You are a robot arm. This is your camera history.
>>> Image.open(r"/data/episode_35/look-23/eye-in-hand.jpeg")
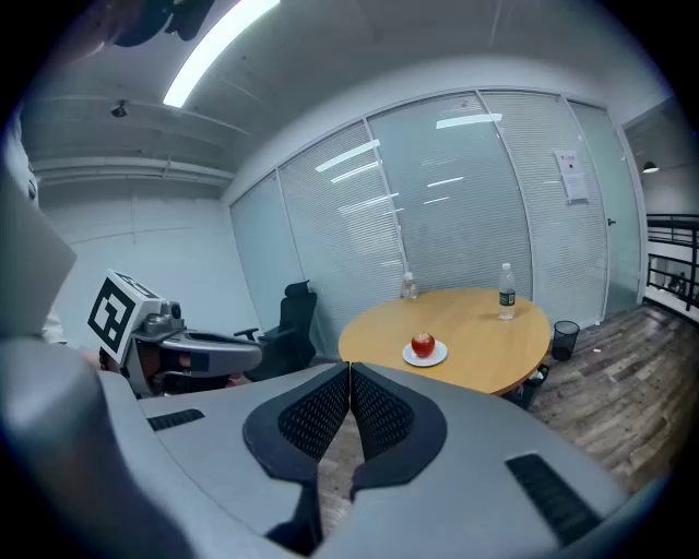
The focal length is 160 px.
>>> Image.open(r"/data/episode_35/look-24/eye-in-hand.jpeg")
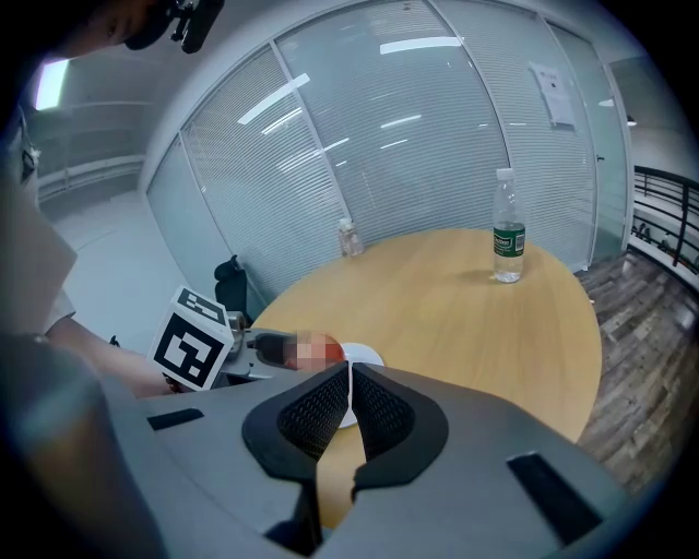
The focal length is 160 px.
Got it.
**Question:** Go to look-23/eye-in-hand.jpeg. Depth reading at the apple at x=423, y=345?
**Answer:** Close to 1.5ft.

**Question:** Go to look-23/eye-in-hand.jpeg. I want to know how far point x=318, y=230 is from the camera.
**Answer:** Estimated at 5.1ft.

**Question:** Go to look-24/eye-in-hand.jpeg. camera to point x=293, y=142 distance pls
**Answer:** Maybe 2.6ft.

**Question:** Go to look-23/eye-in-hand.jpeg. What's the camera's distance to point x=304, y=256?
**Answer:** Close to 5.5ft.

